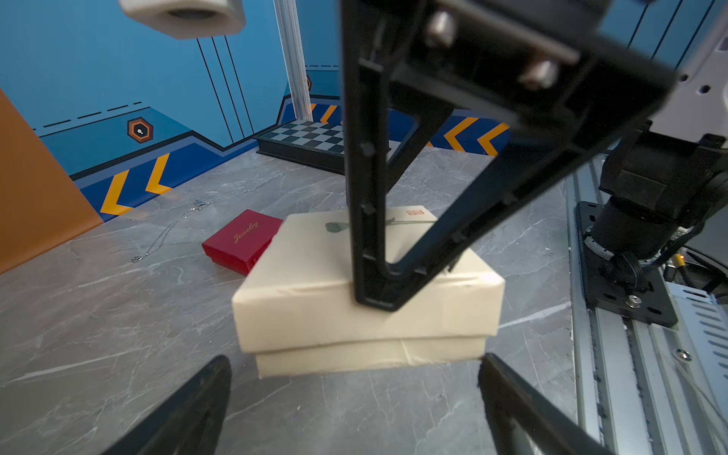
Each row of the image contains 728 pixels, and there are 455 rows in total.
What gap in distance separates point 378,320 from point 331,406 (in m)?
0.184

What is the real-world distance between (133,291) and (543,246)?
552 millimetres

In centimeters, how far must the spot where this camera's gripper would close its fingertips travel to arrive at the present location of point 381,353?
1.2

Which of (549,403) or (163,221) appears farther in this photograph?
(163,221)

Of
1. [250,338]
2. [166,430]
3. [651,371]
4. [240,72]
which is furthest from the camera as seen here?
[240,72]

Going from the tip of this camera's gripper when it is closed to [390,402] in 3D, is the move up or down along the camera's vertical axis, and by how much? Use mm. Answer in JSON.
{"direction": "down", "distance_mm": 96}

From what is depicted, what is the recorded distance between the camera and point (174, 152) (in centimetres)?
58.1

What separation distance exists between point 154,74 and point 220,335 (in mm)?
530

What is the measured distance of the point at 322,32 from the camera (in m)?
0.709

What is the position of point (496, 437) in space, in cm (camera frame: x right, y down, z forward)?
(4.7, 6.8, 8.6)

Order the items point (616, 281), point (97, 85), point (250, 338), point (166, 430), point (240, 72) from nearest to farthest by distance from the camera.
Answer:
point (166, 430), point (250, 338), point (616, 281), point (97, 85), point (240, 72)

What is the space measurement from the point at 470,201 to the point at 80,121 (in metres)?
0.653

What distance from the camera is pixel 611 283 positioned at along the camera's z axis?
0.289m

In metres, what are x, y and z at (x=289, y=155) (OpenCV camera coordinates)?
(-0.160, -0.151, 0.607)

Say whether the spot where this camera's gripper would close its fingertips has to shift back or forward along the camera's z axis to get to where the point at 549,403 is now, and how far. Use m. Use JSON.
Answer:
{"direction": "back", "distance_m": 0.025}

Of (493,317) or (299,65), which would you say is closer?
(493,317)

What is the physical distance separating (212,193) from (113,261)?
0.191 m

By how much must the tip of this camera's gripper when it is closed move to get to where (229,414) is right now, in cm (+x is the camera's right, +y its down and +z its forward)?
(-11.1, 10.6, 12.7)

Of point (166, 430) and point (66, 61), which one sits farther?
point (66, 61)

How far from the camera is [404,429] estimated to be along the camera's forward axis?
0.677 feet

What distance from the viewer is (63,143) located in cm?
43.1

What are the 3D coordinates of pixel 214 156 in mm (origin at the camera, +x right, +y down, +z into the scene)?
(-366, -160, 660)

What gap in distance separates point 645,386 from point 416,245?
300mm

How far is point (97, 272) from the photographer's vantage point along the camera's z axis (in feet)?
1.212

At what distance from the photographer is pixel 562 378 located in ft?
0.743

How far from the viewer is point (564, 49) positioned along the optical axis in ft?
0.144

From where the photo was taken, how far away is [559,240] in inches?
13.89
